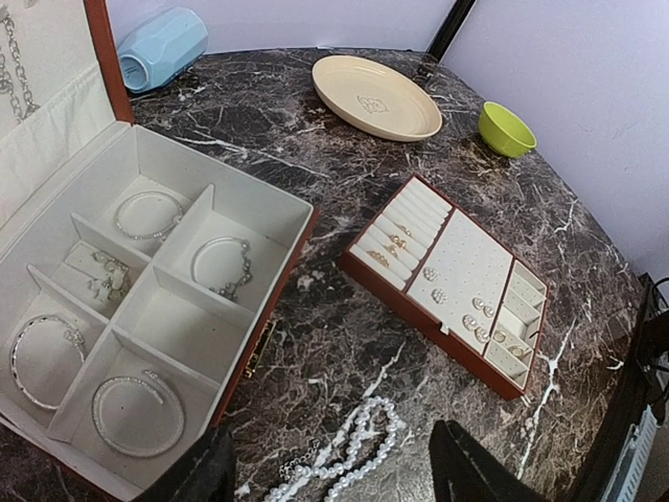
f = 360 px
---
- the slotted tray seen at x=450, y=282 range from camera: 314 millimetres
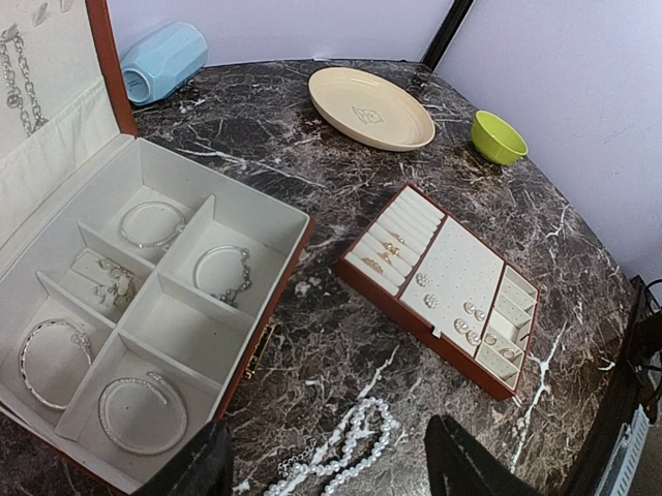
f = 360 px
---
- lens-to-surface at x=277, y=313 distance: 285 millimetres
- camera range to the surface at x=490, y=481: 57 millimetres
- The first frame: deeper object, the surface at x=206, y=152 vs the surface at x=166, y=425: The surface at x=206, y=152
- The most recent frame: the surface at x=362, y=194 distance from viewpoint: 399 millimetres
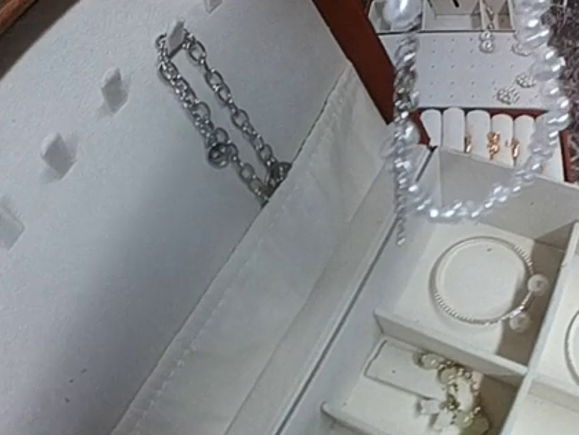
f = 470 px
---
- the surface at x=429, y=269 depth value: 260 millimetres
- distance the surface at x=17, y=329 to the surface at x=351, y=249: 146 millimetres
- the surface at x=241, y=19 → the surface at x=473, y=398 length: 204 millimetres
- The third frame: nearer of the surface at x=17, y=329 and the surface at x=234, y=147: The surface at x=17, y=329
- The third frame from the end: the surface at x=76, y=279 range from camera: 225 millimetres
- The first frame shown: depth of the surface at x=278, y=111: 415 millimetres
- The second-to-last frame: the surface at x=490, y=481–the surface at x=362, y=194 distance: 360 millimetres
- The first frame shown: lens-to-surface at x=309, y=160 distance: 381 millimetres
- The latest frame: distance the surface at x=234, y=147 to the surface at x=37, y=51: 79 millimetres
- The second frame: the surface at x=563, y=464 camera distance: 269 millimetres
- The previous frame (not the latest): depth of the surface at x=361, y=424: 251 millimetres
